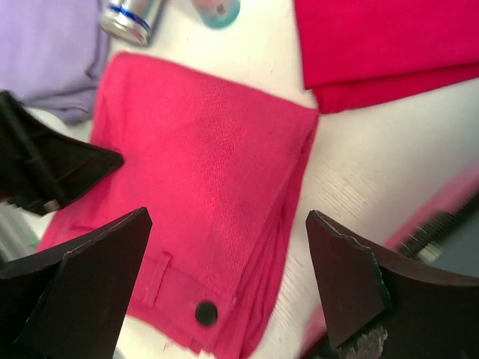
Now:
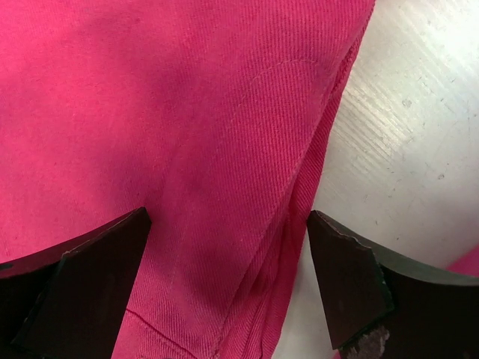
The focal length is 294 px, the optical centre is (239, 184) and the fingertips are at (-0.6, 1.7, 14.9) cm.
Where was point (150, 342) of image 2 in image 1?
[196, 291]
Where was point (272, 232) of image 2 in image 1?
[270, 223]
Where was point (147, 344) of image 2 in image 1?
[194, 292]
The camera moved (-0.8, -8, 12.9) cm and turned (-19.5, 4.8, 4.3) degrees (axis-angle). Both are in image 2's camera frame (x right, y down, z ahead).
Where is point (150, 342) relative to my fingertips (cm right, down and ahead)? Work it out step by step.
Match in image 1: (196, 291)
Lens distortion: small
Corrected for the turn = (196, 291) rotated by (19.5, -4.8, -4.3) degrees = (178, 191)
Shift in y = 191 - 342 = -151 px
Pixels from centre = 191 - 184 = 7 px
Depth = (focal length * move down - pixels from centre * move ahead) / shift = (294 * (-8) - 7 * 12.9) / (-151) = (-2352 - 90.3) / (-151) = -2442.3 / (-151) = 16.2 cm
Right of the camera ≈ -5.0 cm
Down from the camera ≈ 8.9 cm
From the fingertips = (right, down, depth) - fingertips = (-5.0, 8.9, 16.2) - (-0.6, 1.7, 14.9) = (-4.4, 7.2, 1.3) cm
If I closed now, would that point be between the fingertips? no
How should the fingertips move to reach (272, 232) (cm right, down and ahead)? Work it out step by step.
Match in image 1: (270, 223)
Lens distortion: small
Corrected for the turn = (270, 223) rotated by (19.5, -4.8, -4.3) degrees = (244, 120)
Shift in y = 120 - 232 = -112 px
Pixels from centre = 120 - 184 = -64 px
Depth = (focal length * move down - pixels from centre * move ahead) / shift = (294 * (-8) - (-64) * 12.9) / (-112) = (-2352 - (-825.6)) / (-112) = -1526.4 / (-112) = 13.6 cm
Right of the camera = (x - centre x) * depth / focal length = (272 - 239) * 13.6 / 294 = 1.5 cm
Down from the camera = (y - centre y) * depth / focal length = (232 - 184) * 13.6 / 294 = 2.2 cm
From the fingertips = (right, down, depth) - fingertips = (1.5, 2.2, 13.6) - (-0.6, 1.7, 14.9) = (2.1, 0.5, -1.3) cm
If I closed now, would that point be between the fingertips? maybe
